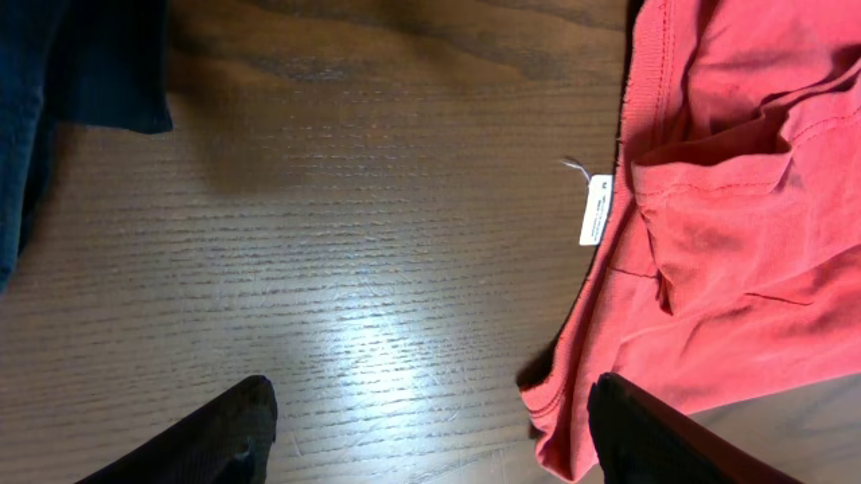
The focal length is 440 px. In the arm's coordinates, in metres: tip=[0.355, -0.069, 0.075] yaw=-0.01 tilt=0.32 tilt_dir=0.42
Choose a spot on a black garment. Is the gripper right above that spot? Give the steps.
Black garment: pixel (82, 46)
Where the gripper would land: (369, 260)
Offset right in the image: about -0.070 m
Offset up in the image: about 0.073 m
Image right, in the arm's axes = (cos(yaw), sin(yaw)) = (cos(-0.01), sin(-0.01)) = (1.000, -0.010)
Image up, in the arm's axes = (-sin(yaw), cos(yaw)) = (0.010, 1.000)
Move = offset right * image right + offset up * image up = -0.070 * (1.000, -0.010) + 0.073 * (0.010, 1.000) = (-0.069, 0.074) m
Goal = tip + move = (0.355, -0.069) + (-0.069, 0.074) = (0.286, 0.005) m
Length of the move = sqrt((-0.069)^2 + 0.074^2) = 0.101 m
Lined up (within 0.02 m)? 0.101 >= 0.02, so no
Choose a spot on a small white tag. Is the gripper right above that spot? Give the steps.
Small white tag: pixel (599, 199)
Where the gripper would land: (369, 260)
Offset right in the image: about 0.103 m
Offset up in the image: about 0.019 m
Image right, in the arm's axes = (cos(yaw), sin(yaw)) = (cos(-0.01), sin(-0.01)) = (1.000, -0.010)
Image up, in the arm's axes = (-sin(yaw), cos(yaw)) = (0.010, 1.000)
Move = offset right * image right + offset up * image up = 0.103 * (1.000, -0.010) + 0.019 * (0.010, 1.000) = (0.103, 0.018) m
Goal = tip + move = (0.355, -0.069) + (0.103, 0.018) = (0.458, -0.051) m
Length of the move = sqrt(0.103^2 + 0.018^2) = 0.105 m
Lined up (within 0.02 m)? 0.105 >= 0.02, so no
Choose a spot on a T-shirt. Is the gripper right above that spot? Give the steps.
T-shirt: pixel (716, 313)
Where the gripper would land: (369, 260)
Offset right in the image: about 0.186 m
Offset up in the image: about -0.049 m
Image right, in the arm's axes = (cos(yaw), sin(yaw)) = (cos(-0.01), sin(-0.01)) = (1.000, -0.010)
Image up, in the arm's axes = (-sin(yaw), cos(yaw)) = (0.010, 1.000)
Move = offset right * image right + offset up * image up = 0.186 * (1.000, -0.010) + (-0.049) * (0.010, 1.000) = (0.186, -0.051) m
Goal = tip + move = (0.355, -0.069) + (0.186, -0.051) = (0.541, -0.120) m
Length of the move = sqrt(0.186^2 + (-0.051)^2) = 0.193 m
Lined up (within 0.02 m)? 0.193 >= 0.02, so no
